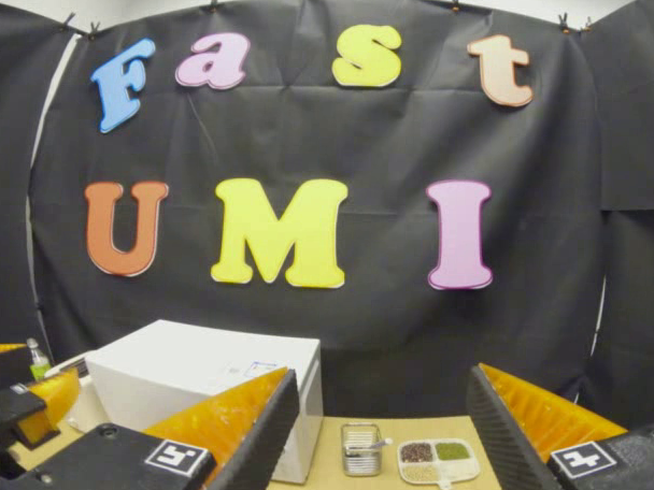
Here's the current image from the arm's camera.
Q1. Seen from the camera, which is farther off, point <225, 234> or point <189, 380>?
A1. point <225, 234>

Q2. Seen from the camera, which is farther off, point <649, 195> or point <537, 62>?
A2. point <537, 62>

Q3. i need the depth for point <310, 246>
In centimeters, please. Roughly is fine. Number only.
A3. 87

